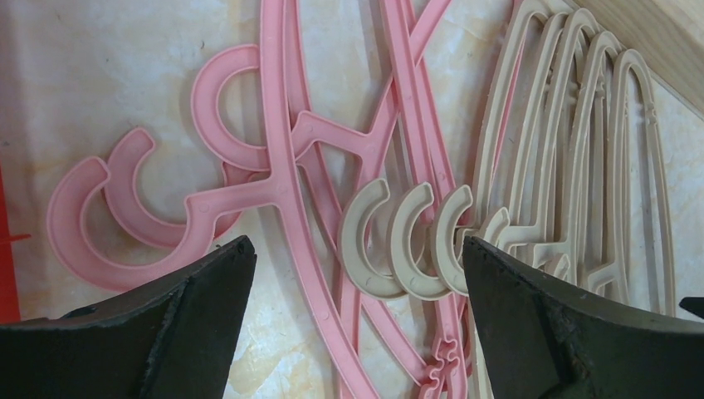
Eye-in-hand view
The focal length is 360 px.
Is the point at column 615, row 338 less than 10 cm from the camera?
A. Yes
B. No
A. Yes
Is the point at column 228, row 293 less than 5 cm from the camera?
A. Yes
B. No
B. No
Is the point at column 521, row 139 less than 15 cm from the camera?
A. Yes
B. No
B. No
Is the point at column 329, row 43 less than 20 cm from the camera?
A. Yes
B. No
B. No
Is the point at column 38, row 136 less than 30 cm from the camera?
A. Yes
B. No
A. Yes
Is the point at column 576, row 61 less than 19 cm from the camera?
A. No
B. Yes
A. No
